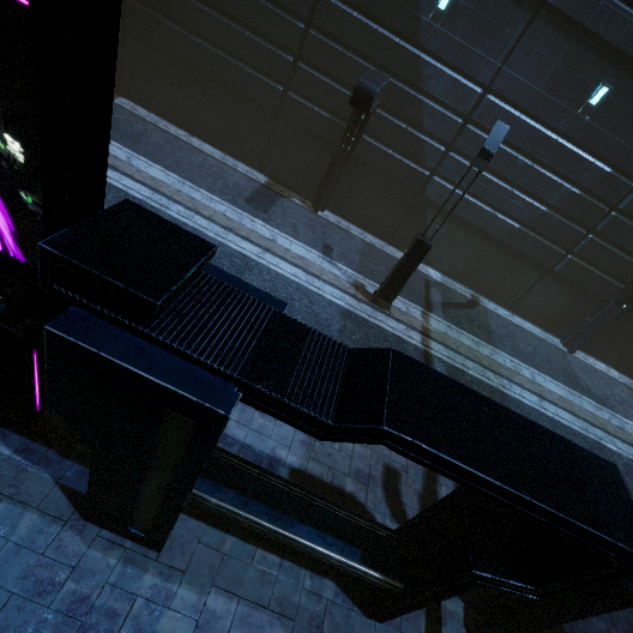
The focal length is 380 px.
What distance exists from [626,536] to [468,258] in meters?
13.5

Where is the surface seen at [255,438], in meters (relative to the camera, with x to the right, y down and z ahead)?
(-1.10, 2.24, 6.91)

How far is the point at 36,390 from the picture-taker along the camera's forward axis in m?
4.86

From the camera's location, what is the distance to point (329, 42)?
1276 centimetres

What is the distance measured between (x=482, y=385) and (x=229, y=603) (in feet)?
29.9

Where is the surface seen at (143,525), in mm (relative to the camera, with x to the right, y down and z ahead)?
(-2200, 2672, 4746)

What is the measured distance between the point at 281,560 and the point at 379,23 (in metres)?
14.8

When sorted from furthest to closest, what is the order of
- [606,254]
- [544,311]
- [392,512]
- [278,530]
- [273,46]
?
1. [544,311]
2. [606,254]
3. [273,46]
4. [392,512]
5. [278,530]

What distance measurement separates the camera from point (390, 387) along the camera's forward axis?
3586 millimetres

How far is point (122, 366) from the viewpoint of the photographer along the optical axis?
2980mm

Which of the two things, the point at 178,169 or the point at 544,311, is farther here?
the point at 544,311

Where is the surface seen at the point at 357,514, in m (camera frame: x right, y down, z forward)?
(0.64, 3.06, 5.75)

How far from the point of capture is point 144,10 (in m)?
13.4

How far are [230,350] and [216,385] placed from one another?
14.2 inches

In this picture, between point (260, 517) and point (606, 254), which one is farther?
point (606, 254)

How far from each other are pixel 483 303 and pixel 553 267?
2850mm

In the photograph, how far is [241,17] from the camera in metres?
12.9

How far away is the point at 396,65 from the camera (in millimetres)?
12677

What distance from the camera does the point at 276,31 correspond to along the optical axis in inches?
508

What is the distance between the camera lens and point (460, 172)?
13916 mm

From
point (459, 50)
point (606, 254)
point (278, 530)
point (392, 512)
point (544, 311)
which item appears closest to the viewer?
point (278, 530)

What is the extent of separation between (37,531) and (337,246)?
1143cm

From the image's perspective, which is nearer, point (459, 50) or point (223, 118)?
point (459, 50)
